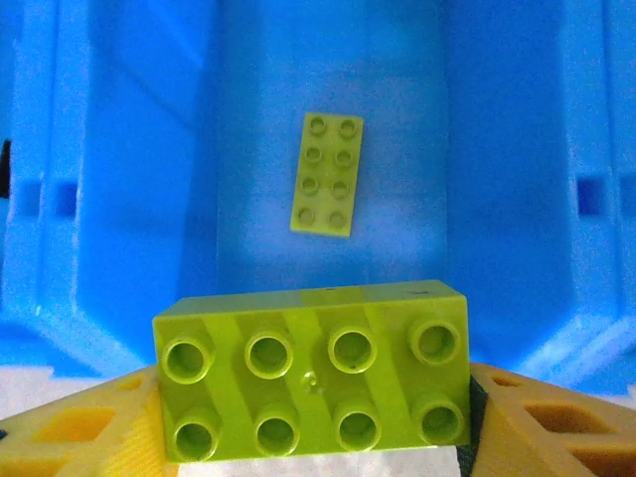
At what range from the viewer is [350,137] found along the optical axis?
0.669 feet

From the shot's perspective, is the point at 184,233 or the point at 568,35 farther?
the point at 184,233

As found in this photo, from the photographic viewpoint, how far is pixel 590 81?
101 millimetres

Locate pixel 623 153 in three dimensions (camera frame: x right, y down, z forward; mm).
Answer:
(79, -22, 99)

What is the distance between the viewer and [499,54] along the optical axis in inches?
6.01

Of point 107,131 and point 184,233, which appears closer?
point 107,131

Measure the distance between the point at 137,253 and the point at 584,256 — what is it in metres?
0.14

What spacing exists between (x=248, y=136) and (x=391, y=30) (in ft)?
0.33

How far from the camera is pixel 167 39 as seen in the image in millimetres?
162

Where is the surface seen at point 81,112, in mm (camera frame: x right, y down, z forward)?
(-67, -37, 112)

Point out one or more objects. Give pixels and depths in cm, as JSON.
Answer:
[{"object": "lime-green two-by-four brick", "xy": [314, 383], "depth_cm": 7.7}]

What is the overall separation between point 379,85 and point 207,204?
0.375 feet

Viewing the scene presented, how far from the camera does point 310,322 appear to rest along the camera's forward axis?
7.6cm

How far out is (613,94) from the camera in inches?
3.97

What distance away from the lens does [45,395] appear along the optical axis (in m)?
0.22

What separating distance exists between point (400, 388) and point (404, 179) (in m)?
0.15

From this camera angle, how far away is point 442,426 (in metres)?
0.08
